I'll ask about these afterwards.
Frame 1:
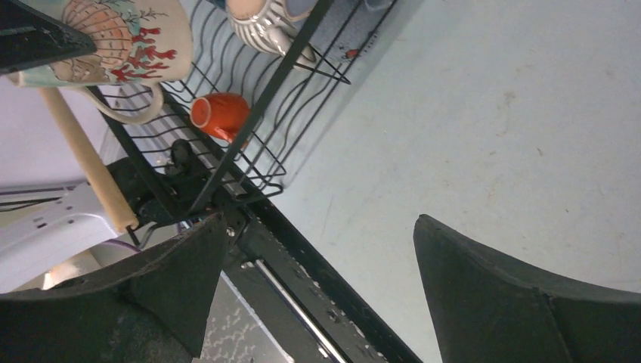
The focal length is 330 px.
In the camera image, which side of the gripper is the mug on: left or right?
left
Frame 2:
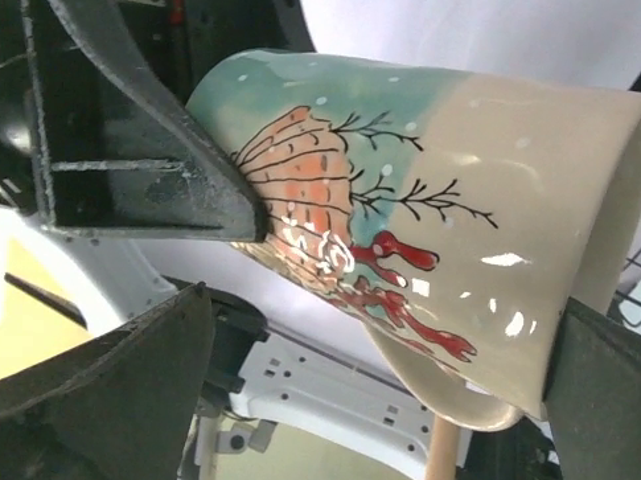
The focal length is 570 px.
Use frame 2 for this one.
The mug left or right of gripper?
right
